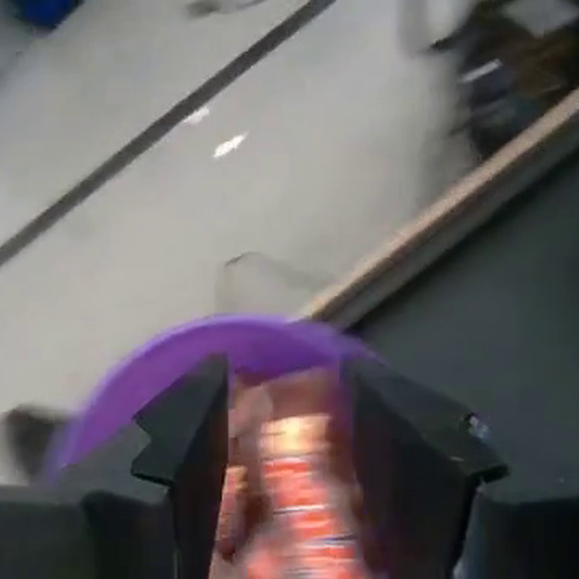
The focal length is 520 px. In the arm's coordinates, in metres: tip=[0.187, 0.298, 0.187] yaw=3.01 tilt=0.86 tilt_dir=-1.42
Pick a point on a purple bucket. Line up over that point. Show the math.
Purple bucket: at (272, 346)
Spot straight below the gripper: (341, 448)
Offset right in the image: about -0.023 m
Offset up in the image: about 0.039 m
Image right, in the arm's axes = (cos(yaw), sin(yaw)) = (cos(3.01), sin(3.01)) = (-0.991, 0.131)
Image up, in the arm's axes = (-sin(yaw), cos(yaw)) = (-0.131, -0.991)
Move = offset right * image right + offset up * image up = -0.023 * (-0.991, 0.131) + 0.039 * (-0.131, -0.991) = (0.018, -0.042) m
Target = tip + move = (0.187, 0.298) + (0.018, -0.042) = (0.205, 0.256) m
Distance to move = sqrt(0.018^2 + (-0.042)^2) = 0.046 m
Lined up already (within 0.02 m)? 0.046 >= 0.02, so no
